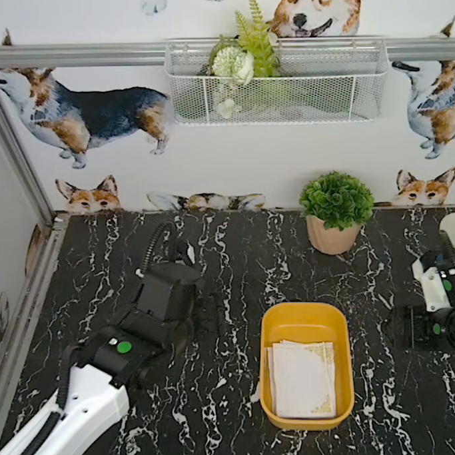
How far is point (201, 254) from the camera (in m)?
1.157
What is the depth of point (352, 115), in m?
0.926
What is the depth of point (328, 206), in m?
1.021
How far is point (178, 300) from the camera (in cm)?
59.2
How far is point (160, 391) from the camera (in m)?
0.943
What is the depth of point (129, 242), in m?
1.184
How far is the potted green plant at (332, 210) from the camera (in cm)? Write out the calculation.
True span ≈ 18.1 cm
Edges: (311, 245), (352, 175)
Span in the image = √((352 − 311)² + (245 − 175)²) = 81 px
Focal length ≈ 500 px
Distance from the camera = focal length × true span / span in the image = 500 × 18.1 / 81 = 111.7 cm
